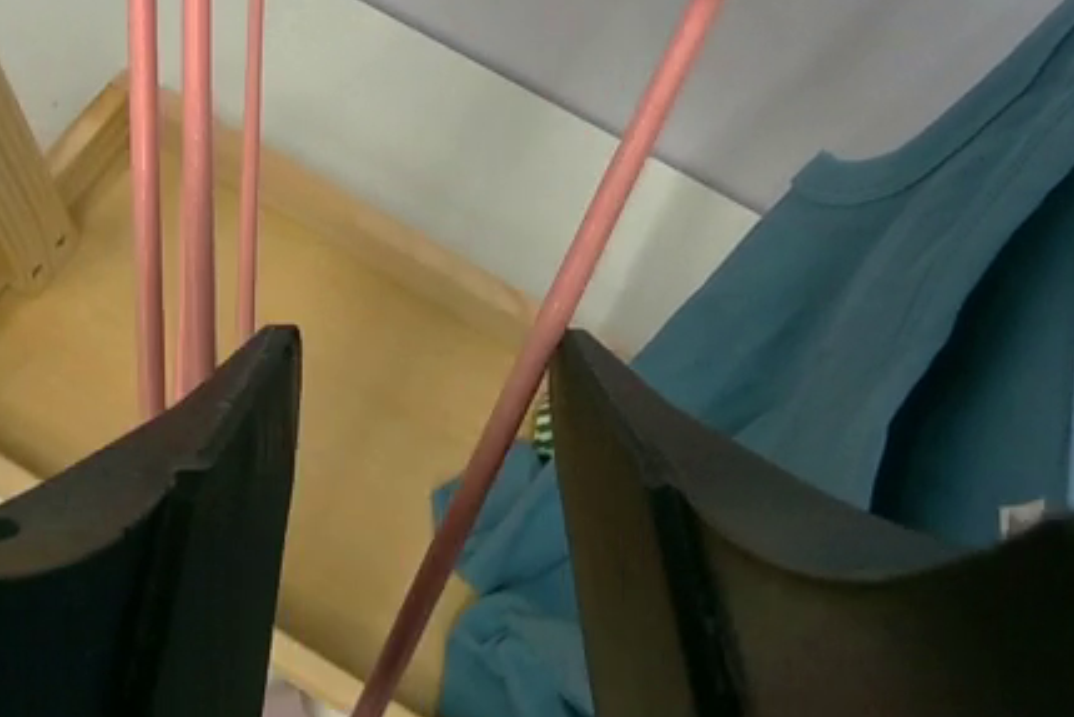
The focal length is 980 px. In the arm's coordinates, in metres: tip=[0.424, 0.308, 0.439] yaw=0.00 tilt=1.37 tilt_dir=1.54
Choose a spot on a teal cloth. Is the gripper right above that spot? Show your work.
Teal cloth: at (882, 336)
Where the gripper would land: (317, 631)
Error right in the picture ≈ 0.170 m
Error up in the picture ≈ 0.064 m
Picture right, in the arm's axes = (cos(yaw), sin(yaw)) = (cos(0.00), sin(0.00)) = (1.000, 0.000)
Picture up, in the arm's axes = (-sin(yaw), cos(yaw)) = (0.000, 1.000)
Move = error right × picture right + error up × picture up = 0.170 × (1.000, 0.000) + 0.064 × (0.000, 1.000) = (0.170, 0.064) m
Target = tip + move = (0.424, 0.308) + (0.170, 0.064) = (0.594, 0.372) m
Length of the move = √(0.170² + 0.064²) = 0.182 m
Lined up (within 0.02 m)? 0.182 ≥ 0.02, so no
